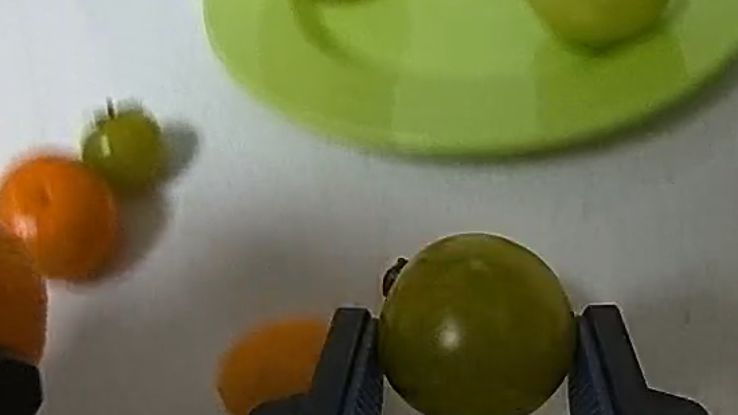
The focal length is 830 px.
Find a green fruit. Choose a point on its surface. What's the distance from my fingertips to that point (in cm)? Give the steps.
Where the fingertips would meet: pixel (479, 334), depth ≈ 12.9 cm
Green fruit: pixel (477, 329), depth ≈ 10.7 cm
Forward = object depth − fingertip depth = 10.7 − 12.9 = -2.2 cm
Right of the fingertips ≈ 0.0 cm
Down from the fingertips ≈ -0.7 cm
Straight-line distance = √(forward² + right² + down²) = √((-2.2)² + 0.0² + (-0.7)²) = 2.3 cm
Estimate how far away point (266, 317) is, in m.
0.229
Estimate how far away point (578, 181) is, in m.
0.253
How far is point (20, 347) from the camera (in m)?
0.133
